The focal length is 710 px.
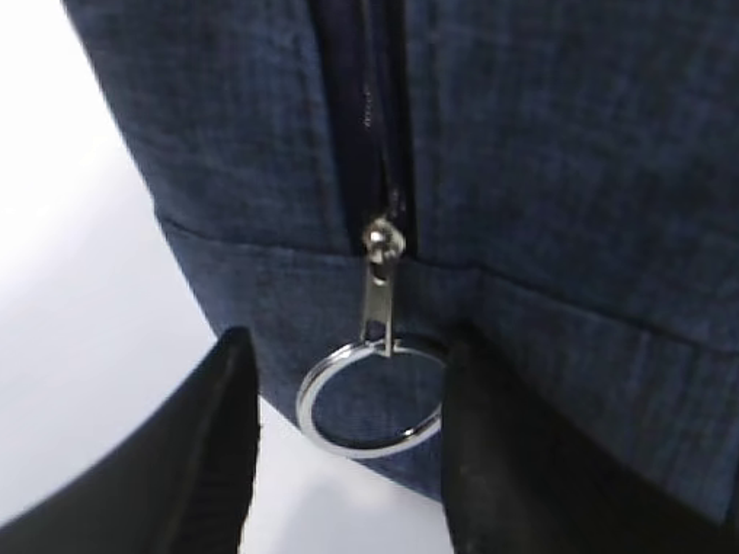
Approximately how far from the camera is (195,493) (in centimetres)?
8.1

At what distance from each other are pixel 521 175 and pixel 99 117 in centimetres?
32.7

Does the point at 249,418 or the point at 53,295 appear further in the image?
the point at 53,295

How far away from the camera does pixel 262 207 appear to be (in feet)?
0.351

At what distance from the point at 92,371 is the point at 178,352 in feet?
0.104

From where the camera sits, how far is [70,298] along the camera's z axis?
0.276 m

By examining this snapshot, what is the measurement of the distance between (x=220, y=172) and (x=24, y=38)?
0.419m

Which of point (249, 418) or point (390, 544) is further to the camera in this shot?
point (390, 544)

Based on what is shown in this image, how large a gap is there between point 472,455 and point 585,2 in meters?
0.062

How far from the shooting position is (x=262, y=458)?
0.211 meters

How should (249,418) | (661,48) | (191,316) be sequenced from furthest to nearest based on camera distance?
(191,316), (249,418), (661,48)

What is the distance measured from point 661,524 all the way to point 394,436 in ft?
0.279

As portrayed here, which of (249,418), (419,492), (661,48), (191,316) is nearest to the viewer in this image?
(661,48)

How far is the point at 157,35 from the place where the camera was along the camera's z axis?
8.7 cm

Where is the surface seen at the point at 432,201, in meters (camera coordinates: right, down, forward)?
(0.008, -0.010, 0.093)

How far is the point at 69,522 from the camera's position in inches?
2.73

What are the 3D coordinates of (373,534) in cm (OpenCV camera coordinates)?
(0.1, 6.6, 18.9)

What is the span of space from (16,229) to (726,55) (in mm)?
313

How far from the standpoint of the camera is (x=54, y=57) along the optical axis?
41.9 centimetres

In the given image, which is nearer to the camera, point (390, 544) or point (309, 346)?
point (309, 346)

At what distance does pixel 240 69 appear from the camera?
0.087 metres

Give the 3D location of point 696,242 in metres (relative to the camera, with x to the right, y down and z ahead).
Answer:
(0.036, -0.004, 0.080)

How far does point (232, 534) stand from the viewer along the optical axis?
0.341ft
